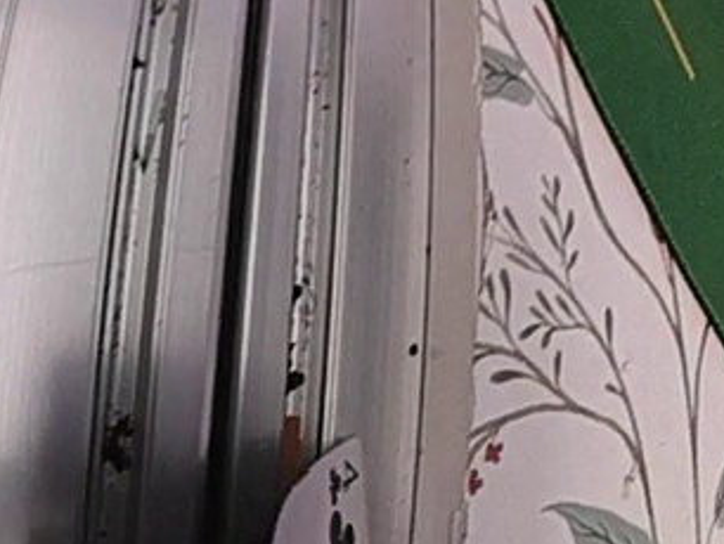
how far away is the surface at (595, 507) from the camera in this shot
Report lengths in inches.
6.1
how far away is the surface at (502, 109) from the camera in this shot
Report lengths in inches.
6.2
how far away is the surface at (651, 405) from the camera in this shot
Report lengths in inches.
6.5
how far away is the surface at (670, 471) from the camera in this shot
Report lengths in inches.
6.5
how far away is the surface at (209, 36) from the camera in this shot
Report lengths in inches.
5.1
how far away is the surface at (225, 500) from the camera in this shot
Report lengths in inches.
4.7
